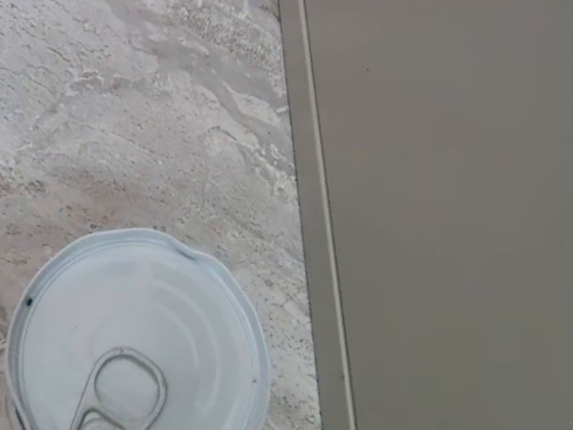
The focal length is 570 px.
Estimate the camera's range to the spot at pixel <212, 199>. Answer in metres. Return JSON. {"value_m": 0.255}
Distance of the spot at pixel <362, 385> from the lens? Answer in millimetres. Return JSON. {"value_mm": 221}
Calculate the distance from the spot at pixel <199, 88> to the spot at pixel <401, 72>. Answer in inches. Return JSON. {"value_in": 3.8}
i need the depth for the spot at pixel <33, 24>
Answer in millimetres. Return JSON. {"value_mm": 250}
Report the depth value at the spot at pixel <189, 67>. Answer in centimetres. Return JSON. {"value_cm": 27.9}
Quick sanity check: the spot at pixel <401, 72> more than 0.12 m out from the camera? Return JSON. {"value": true}
